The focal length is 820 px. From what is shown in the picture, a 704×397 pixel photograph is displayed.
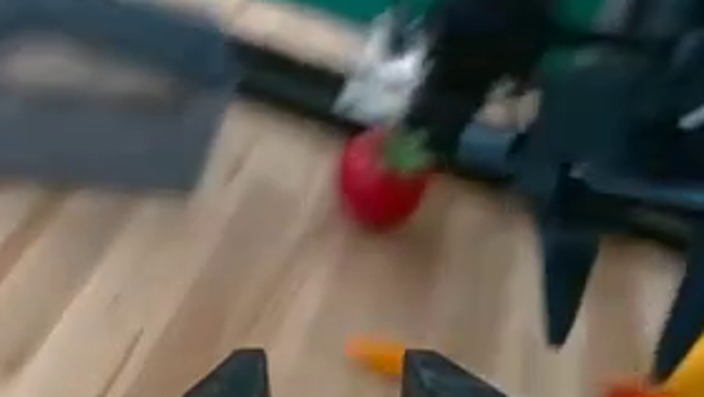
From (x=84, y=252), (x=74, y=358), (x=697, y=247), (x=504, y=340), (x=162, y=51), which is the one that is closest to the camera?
(x=697, y=247)

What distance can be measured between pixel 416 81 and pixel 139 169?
0.23 metres

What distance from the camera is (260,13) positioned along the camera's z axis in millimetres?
778

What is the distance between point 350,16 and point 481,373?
1228 mm

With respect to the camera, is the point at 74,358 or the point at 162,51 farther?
the point at 162,51

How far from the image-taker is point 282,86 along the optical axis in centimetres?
67.9

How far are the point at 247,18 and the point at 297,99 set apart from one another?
138 mm

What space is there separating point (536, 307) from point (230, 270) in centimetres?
21.3

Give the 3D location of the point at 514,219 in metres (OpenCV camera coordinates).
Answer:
(0.123, 0.017, 0.642)

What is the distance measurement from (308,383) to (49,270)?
171mm

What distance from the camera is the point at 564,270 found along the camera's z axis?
39.5 centimetres

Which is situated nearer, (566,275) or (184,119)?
(566,275)

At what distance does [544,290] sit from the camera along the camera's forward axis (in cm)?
40.0

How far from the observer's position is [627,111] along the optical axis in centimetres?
33.2

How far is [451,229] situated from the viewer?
614 mm

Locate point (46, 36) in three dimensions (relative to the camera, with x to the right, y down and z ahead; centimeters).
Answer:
(-25.4, -13.5, 66.4)

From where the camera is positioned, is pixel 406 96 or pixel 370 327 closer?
pixel 370 327

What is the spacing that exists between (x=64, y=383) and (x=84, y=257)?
0.318ft

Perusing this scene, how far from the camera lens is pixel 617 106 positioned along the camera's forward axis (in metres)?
0.33

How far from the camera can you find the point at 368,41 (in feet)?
2.55

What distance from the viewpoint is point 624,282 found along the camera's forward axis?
2.034 ft

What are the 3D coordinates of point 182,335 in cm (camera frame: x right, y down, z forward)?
(-10.0, 8.1, 46.8)

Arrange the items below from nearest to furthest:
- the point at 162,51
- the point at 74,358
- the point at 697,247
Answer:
1. the point at 697,247
2. the point at 74,358
3. the point at 162,51
